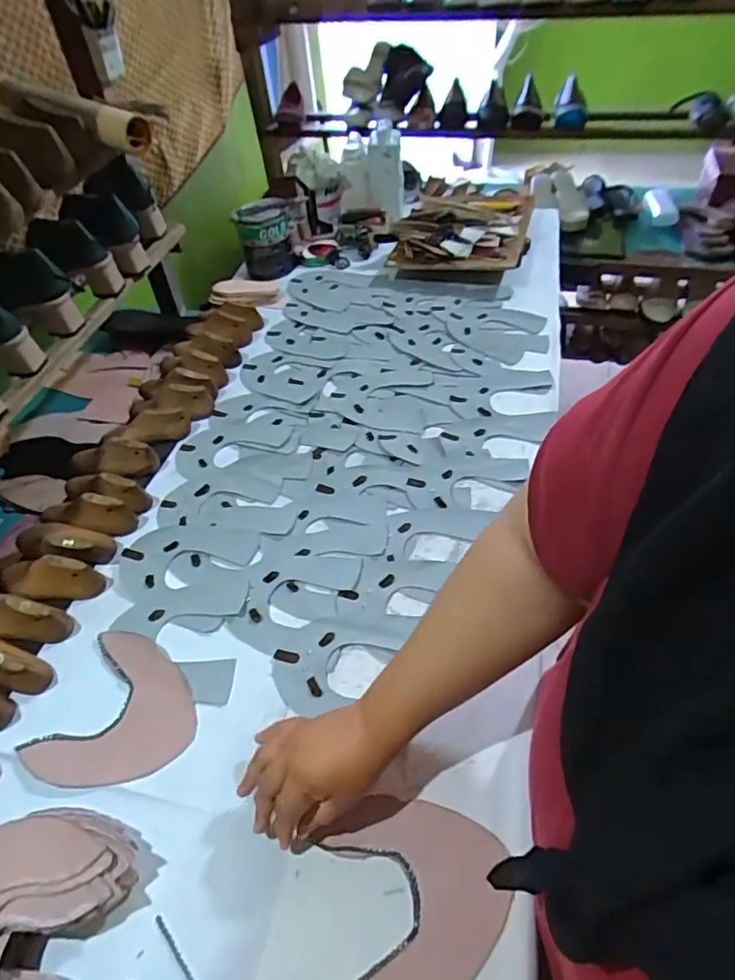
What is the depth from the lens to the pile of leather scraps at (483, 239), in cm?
119.6
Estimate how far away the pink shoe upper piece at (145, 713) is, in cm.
61.4
